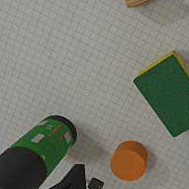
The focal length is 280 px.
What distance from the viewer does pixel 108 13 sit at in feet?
1.192

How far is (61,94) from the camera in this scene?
1.381 feet

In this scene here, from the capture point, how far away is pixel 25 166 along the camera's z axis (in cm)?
33.0

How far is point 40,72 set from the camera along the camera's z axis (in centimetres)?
42.0

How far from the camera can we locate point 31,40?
0.409 meters
